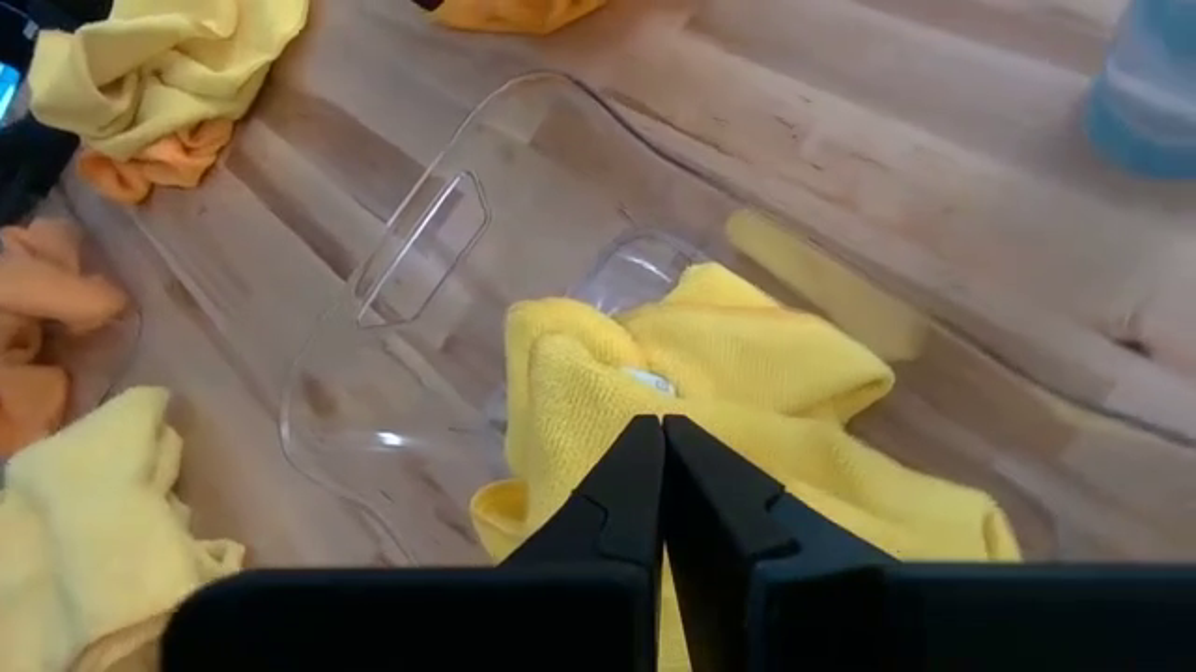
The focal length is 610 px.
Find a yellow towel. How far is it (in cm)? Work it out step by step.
Pixel: (159, 68)
Endpoints: (28, 80), (264, 80)
Apparent size = 264 - 28 = 236 px
Actual size ≈ 16.6 cm
Distance = focal length · actual size / apparent size = 610 · 16.6 / 236 = 42.9 cm
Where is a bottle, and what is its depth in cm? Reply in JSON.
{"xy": [1140, 120], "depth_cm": 20.2}
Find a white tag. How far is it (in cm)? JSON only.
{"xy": [645, 376], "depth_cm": 21.0}
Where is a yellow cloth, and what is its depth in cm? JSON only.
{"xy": [105, 562], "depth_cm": 32.0}
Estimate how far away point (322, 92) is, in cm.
43.7
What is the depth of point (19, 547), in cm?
35.5
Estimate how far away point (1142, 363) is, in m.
0.209
